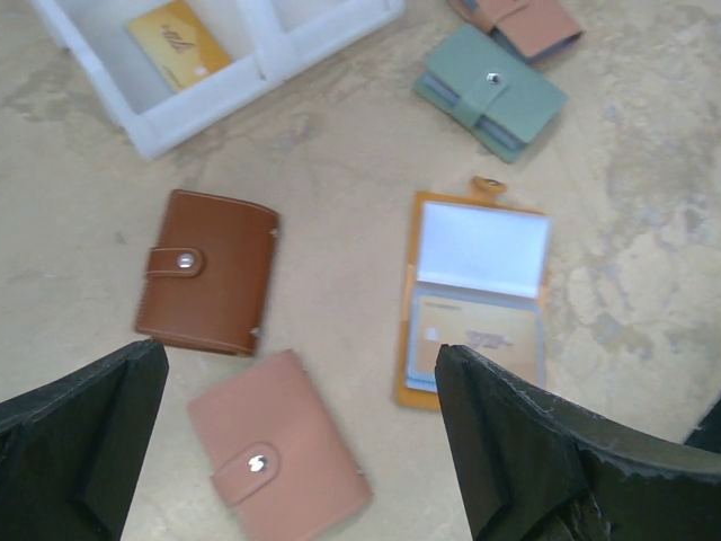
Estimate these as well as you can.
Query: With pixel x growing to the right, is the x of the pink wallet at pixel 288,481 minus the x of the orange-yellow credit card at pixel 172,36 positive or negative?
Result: positive
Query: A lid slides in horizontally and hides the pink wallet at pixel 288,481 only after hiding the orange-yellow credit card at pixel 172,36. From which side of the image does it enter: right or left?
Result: left
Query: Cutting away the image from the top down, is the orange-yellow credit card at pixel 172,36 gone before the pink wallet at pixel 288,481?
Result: yes
